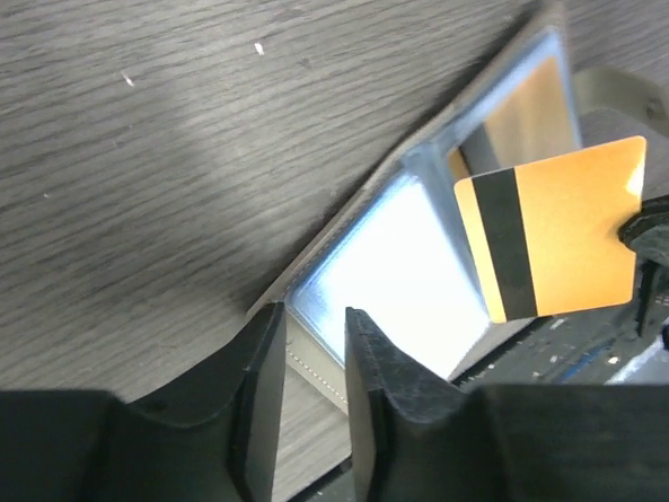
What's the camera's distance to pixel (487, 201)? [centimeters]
It's 16.6 cm away.
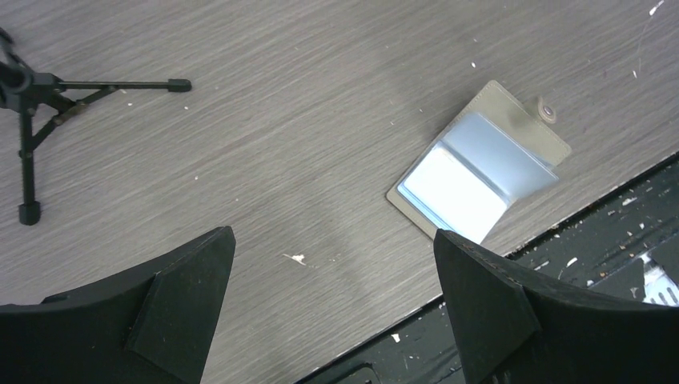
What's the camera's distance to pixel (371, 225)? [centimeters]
It's 34.3 cm away.
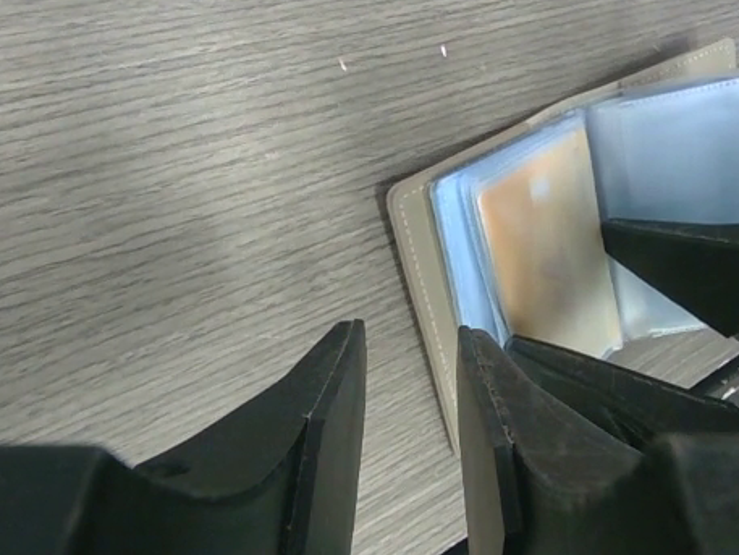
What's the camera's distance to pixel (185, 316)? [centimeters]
It's 18.4 cm away.
